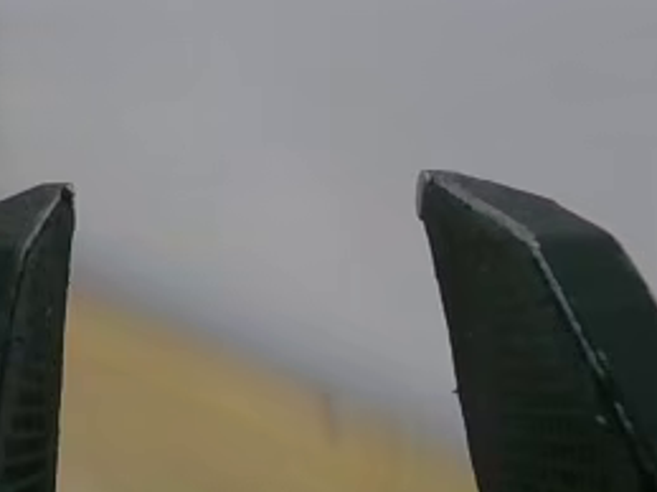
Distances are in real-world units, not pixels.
Q: How far is the spot at (579, 409) from the spot at (36, 320)? Roughly is fine.
A: approx. 4 cm
Q: Estimate how far from the lens the spot at (36, 320) is. Roughly is fine.
A: approx. 8 cm
Q: What is the depth value of the spot at (488, 429)? Roughly is fine.
A: approx. 9 cm
